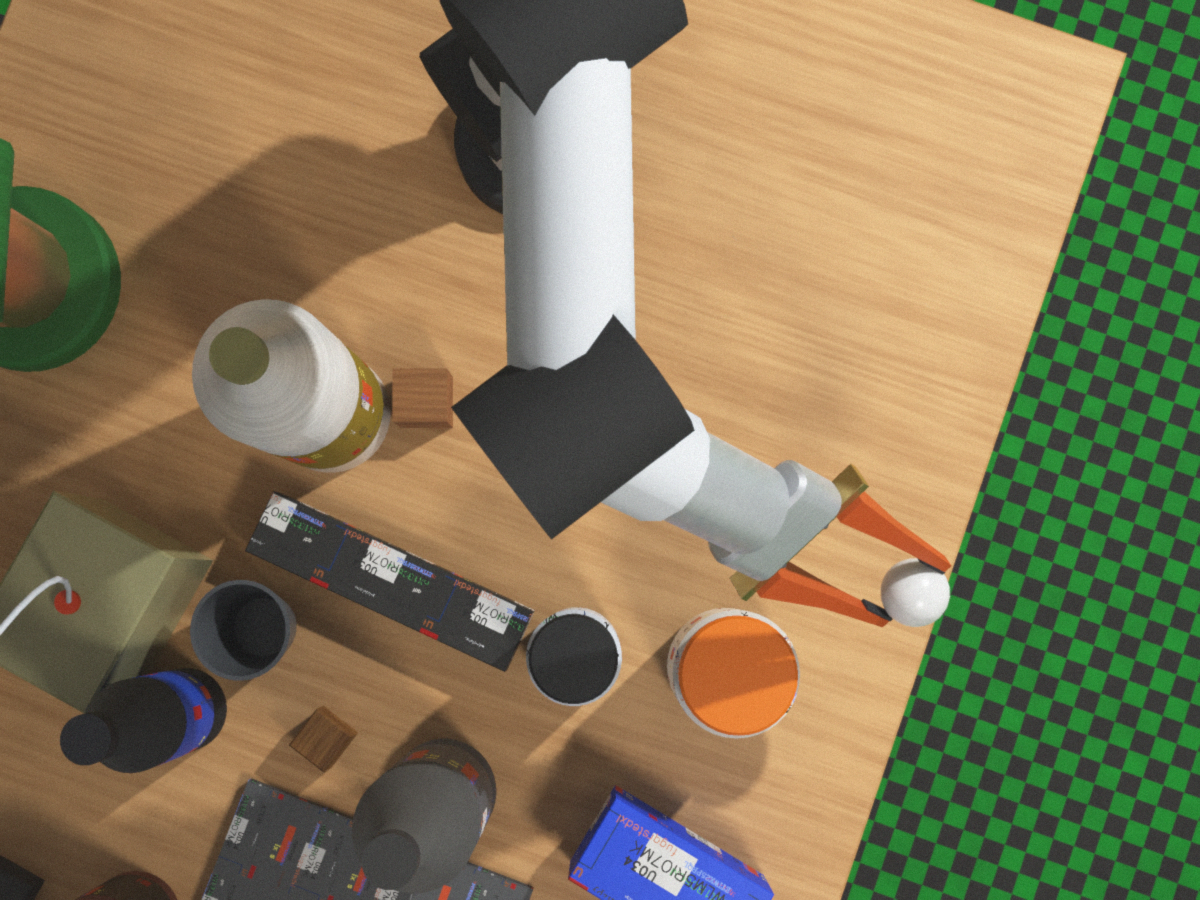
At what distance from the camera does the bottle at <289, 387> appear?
37.0 in

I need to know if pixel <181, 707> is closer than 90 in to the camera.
yes

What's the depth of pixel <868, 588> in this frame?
47.1 in

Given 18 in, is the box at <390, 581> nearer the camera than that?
no

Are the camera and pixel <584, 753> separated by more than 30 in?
yes

